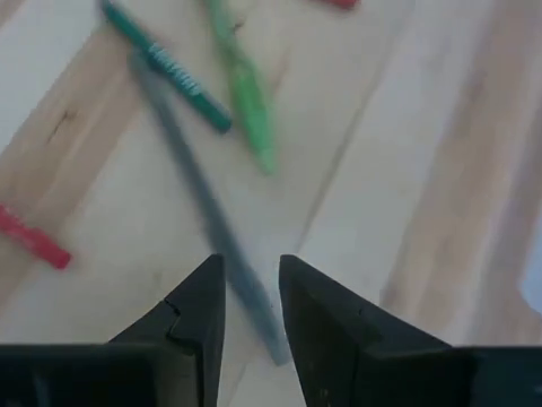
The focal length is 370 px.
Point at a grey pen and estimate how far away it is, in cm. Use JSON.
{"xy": [247, 287], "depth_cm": 15.8}
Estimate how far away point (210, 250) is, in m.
0.159
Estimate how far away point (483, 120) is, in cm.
19.8
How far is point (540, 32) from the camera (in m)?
0.218
